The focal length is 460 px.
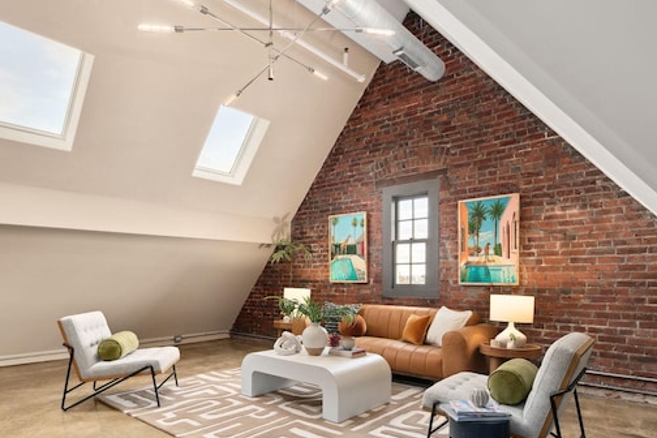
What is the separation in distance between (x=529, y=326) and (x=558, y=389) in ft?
9.06

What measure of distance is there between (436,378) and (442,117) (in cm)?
337

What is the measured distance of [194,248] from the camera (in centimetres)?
688

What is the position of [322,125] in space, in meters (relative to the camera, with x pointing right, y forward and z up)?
(-0.09, 7.14, 1.42)

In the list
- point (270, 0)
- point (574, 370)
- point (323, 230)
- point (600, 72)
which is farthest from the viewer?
point (323, 230)

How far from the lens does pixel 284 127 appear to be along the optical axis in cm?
672

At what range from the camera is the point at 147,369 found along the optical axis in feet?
14.1

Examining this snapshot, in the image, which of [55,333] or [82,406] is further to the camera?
[55,333]

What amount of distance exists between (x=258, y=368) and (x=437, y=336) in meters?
2.18

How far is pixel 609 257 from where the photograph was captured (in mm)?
4876

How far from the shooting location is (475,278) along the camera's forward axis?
226 inches

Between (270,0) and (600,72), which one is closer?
(600,72)

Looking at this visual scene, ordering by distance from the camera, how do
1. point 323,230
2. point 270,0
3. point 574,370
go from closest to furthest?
point 574,370, point 270,0, point 323,230

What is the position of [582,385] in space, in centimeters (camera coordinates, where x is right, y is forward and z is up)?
(273, 494, -180)

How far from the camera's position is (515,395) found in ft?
9.60

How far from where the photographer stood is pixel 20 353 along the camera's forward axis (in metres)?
6.15

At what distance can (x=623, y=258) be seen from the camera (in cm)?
479

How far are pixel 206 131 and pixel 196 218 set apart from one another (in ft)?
4.45

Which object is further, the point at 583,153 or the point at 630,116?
the point at 583,153

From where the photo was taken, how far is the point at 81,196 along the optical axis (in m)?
5.39

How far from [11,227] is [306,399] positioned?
370cm

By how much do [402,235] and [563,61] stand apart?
5.28 meters

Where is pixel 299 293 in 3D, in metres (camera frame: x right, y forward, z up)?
(-0.44, 6.83, -1.12)
